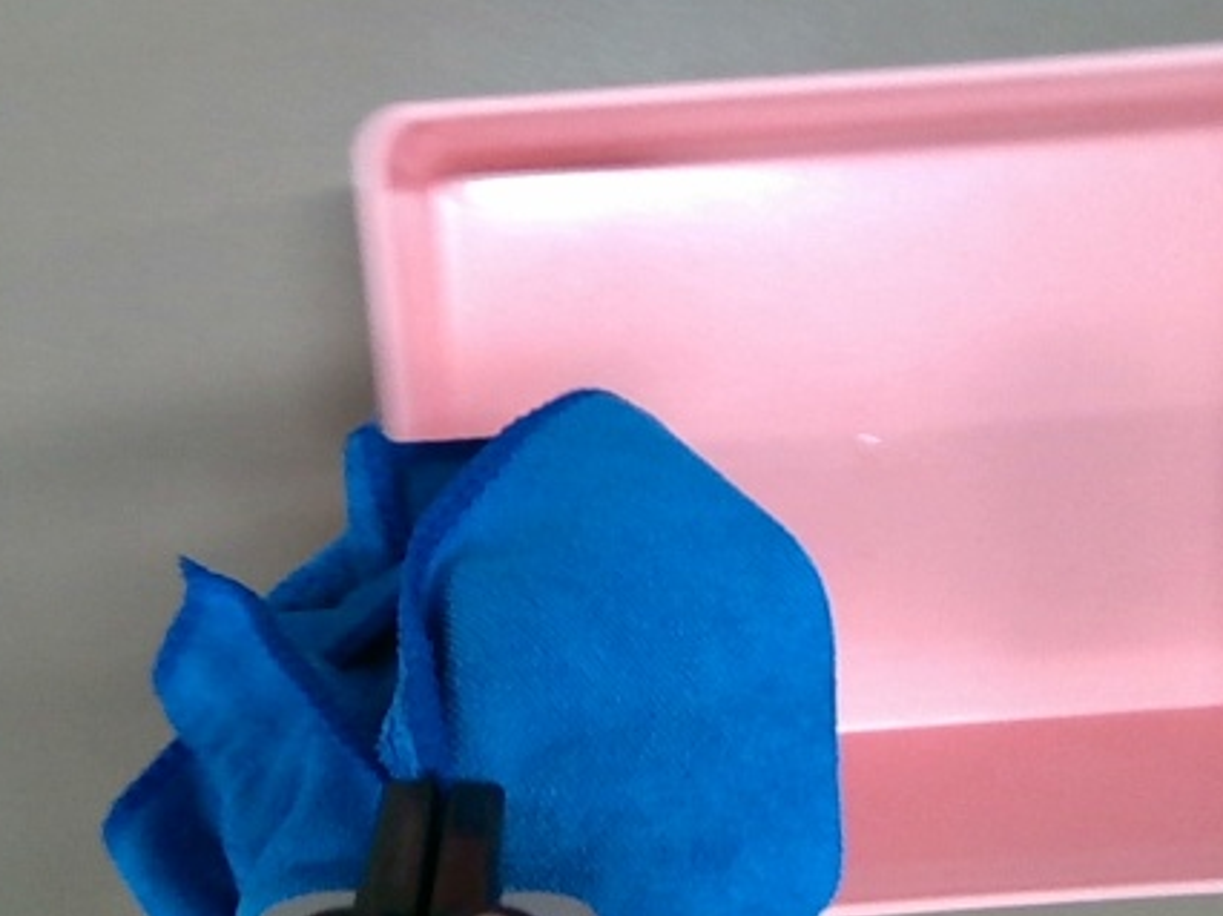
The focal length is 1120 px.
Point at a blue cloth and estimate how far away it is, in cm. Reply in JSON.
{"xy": [555, 613], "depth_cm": 16.2}
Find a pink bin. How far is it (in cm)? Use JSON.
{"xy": [1055, 340], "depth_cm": 38.8}
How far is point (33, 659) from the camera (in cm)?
41.2
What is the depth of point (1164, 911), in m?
0.433
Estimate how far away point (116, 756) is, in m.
0.420
